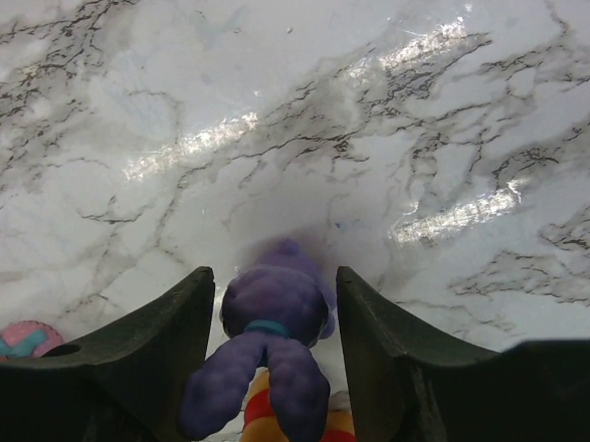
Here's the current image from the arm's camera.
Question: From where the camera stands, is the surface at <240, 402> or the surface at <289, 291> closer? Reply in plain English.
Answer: The surface at <240, 402> is nearer the lens.

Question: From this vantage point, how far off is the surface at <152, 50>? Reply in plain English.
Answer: 16.1 cm.

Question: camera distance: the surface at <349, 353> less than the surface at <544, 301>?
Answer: Yes

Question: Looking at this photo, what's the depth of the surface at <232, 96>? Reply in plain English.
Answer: Depth: 16.2 cm.

